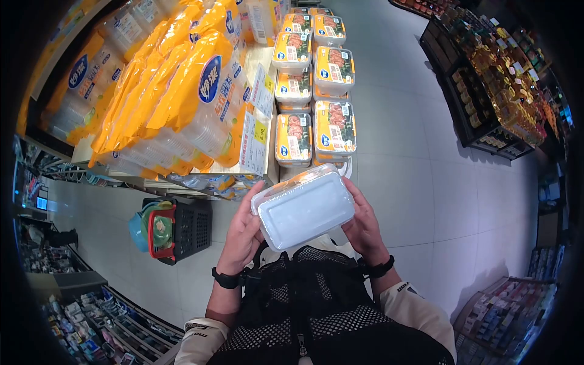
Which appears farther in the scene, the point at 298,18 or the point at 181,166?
the point at 298,18

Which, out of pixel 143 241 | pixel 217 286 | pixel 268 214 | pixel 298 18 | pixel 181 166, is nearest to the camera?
pixel 268 214

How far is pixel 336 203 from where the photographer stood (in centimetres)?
27.6

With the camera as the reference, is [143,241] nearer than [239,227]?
No

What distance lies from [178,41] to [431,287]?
2.68 meters

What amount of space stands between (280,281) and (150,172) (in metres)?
0.52

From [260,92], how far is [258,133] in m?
0.12

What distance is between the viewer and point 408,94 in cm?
162.3

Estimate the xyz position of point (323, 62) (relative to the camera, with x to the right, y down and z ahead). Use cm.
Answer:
(8.1, -35.4, 47.0)

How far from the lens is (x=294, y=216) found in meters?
0.27

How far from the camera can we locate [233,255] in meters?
0.30

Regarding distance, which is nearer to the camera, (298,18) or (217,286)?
(217,286)

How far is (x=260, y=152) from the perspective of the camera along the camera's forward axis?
47.0 centimetres

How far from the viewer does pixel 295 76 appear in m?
0.55

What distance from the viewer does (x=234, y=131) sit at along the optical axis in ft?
1.44

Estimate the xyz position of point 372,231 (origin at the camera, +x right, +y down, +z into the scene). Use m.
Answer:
(0.140, 0.091, 0.318)

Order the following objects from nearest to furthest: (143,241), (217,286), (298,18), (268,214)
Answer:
(268,214)
(217,286)
(298,18)
(143,241)

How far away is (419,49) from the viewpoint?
71.13 inches

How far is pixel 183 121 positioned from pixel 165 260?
2.794 ft

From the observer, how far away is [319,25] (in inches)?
20.20

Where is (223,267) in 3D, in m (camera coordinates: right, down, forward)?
(-0.139, 0.164, 0.315)

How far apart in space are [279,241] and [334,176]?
0.13m

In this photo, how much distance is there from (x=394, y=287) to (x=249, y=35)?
3.080 ft
